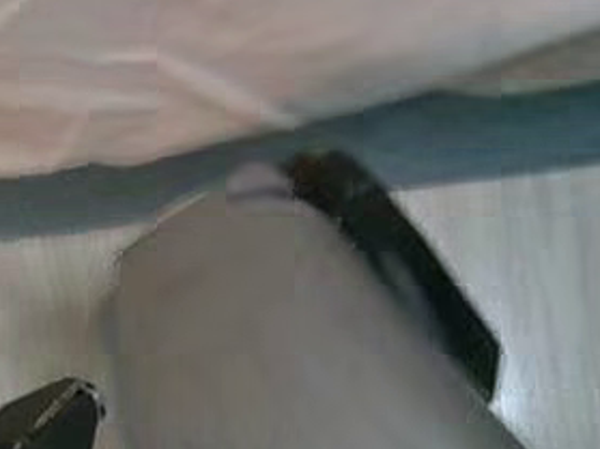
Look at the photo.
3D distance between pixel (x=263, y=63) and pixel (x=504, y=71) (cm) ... 8
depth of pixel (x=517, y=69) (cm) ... 28
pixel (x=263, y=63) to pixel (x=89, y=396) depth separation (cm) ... 15
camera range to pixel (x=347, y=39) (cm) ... 25
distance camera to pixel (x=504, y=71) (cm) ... 28
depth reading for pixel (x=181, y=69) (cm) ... 26
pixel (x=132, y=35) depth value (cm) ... 24
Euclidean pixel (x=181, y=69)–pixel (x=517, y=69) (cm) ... 10
